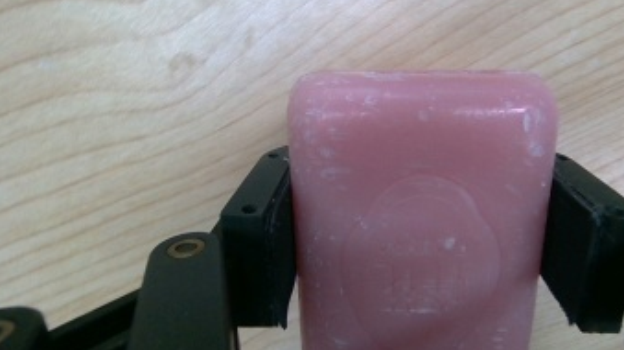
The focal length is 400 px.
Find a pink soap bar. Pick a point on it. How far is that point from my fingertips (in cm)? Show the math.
Where the fingertips would meet: at (407, 176), depth ≈ 11.2 cm
Pink soap bar: at (422, 146), depth ≈ 6.9 cm
Ahead = object depth − fingertip depth = 6.9 − 11.2 = -4.3 cm
Right of the fingertips ≈ -0.1 cm
Down from the fingertips ≈ -0.6 cm
Total distance = √(ahead² + right² + down²) = √((-4.3)² + (-0.1)² + (-0.6)²) = 4.3 cm
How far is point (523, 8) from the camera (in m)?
0.114
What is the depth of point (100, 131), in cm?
12.0
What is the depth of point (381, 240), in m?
0.072
